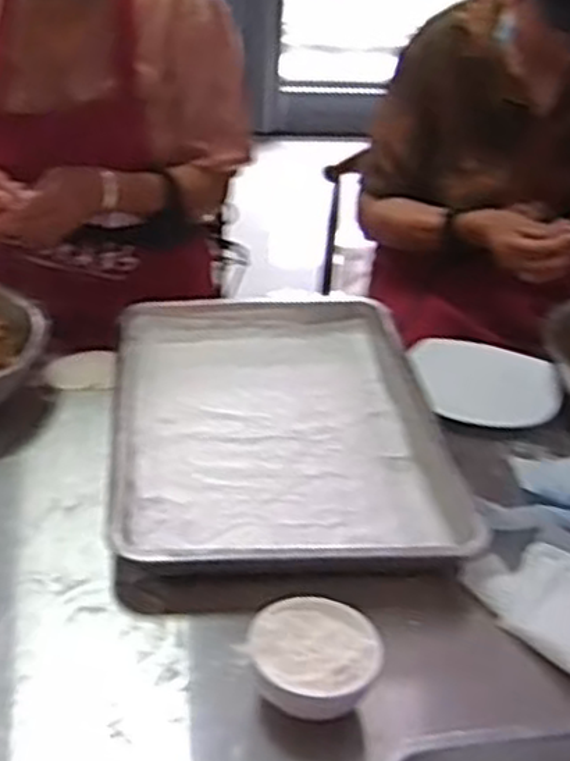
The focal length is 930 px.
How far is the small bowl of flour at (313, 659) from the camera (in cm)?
70.4
